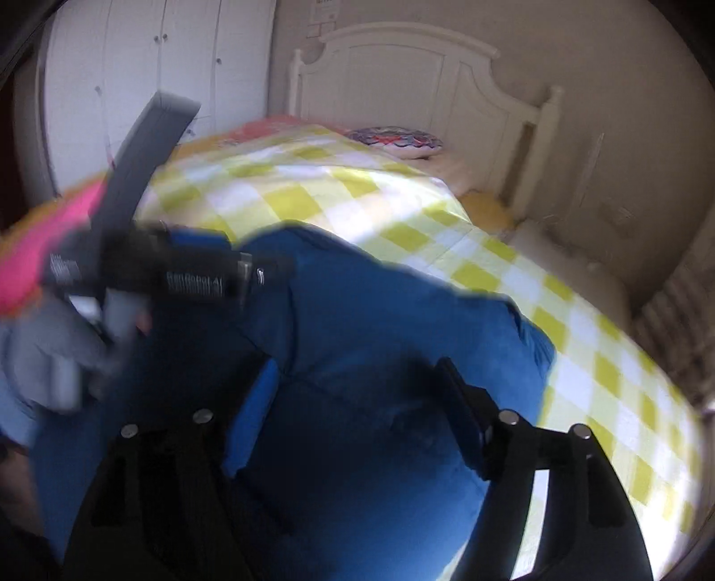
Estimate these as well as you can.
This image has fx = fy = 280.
Point (227, 356) is at a depth of 4.9 inches.
In the depth comparison of point (296, 70) and point (532, 186), the closer one is point (532, 186).
In camera coordinates, point (435, 264) has a depth of 13.1 inches.
The z-distance from the camera to point (276, 149) is 16.1 inches.
Measured from the camera, point (277, 154) is 15.6 inches away.
The range from the camera to point (328, 492) is 3.3 inches.
